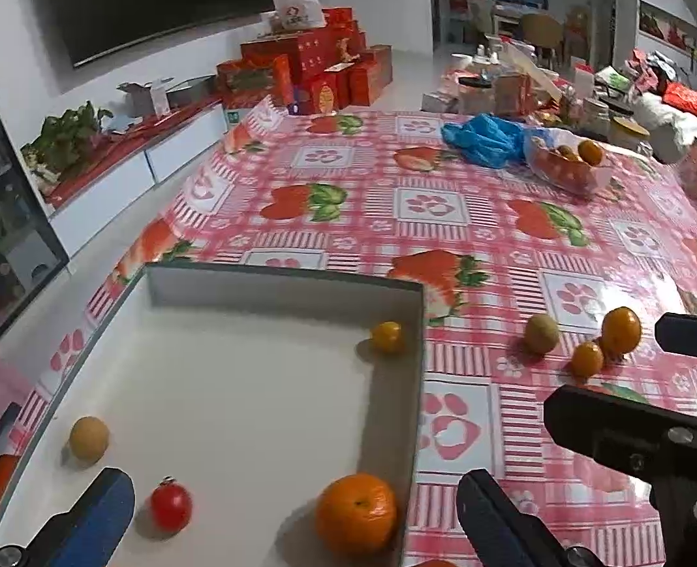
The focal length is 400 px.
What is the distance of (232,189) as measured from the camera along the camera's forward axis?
44.6 centimetres

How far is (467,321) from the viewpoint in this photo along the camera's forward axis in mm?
283

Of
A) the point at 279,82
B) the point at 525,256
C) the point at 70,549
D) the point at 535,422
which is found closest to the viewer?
the point at 70,549

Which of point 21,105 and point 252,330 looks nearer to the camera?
point 252,330

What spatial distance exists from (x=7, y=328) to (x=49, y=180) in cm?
61.3

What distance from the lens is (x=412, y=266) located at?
0.330 m

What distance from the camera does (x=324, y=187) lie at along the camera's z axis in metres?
0.441

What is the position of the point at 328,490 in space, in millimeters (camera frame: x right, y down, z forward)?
(-7, 91, 162)

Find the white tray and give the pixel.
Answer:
(412, 368)

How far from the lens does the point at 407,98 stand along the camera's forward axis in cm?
272.2

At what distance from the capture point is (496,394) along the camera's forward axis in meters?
0.234

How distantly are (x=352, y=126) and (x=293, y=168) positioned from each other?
167mm

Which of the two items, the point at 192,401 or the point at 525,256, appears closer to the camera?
the point at 192,401

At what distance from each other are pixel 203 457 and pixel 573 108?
1.196 m

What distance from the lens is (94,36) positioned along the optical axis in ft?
4.174

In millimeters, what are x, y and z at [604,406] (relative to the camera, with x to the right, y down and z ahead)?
(72, 29, 91)

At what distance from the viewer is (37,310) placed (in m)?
1.129

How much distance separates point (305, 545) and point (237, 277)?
0.185 m
